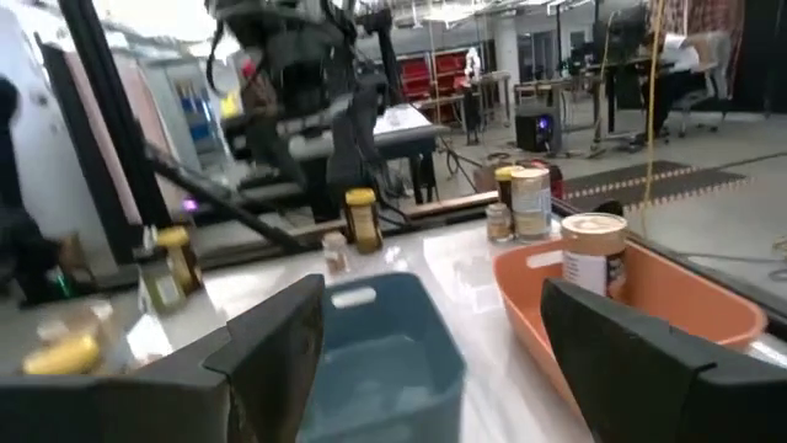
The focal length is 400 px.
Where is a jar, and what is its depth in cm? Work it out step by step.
Position in the image: (359, 197)
Edge pixels: (357, 188), (368, 252)
Size in pixels = sqrt((368 - 357)^2 + (252 - 188)^2) = 65 px
Actual size ≈ 11.8 cm
Depth = focal length * actual size / size in pixels = 400 * 11.8 / 65 = 72.6 cm
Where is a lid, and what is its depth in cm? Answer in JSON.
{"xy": [174, 235], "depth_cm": 65.8}
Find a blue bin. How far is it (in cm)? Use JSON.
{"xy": [386, 389], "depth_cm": 38.1}
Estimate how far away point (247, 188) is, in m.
1.100
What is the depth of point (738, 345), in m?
0.264
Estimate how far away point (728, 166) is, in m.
3.130
